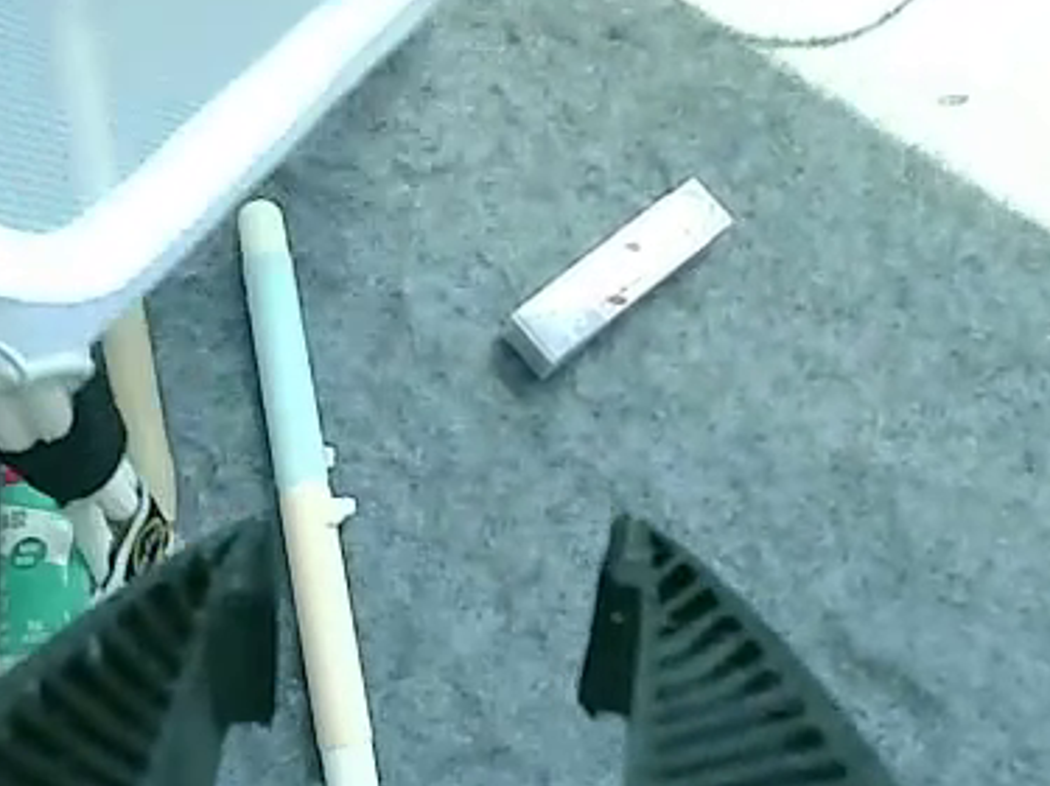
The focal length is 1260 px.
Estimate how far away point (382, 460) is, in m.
0.295
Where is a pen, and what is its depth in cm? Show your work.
Pixel: (292, 490)
Endpoints: (281, 514), (353, 503)
Apparent size = sqrt((353 - 281)^2 + (514 - 503)^2) = 73 px
Actual size: about 1.6 cm
Depth = focal length * actual size / apparent size = 1260 * 1.6 / 73 = 27.6 cm
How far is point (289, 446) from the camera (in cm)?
28.4
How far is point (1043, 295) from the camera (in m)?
0.327
